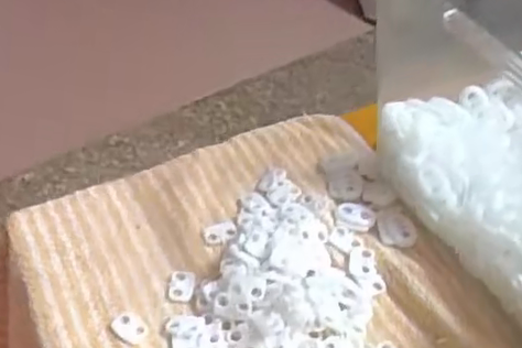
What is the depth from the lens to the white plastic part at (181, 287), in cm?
34.9
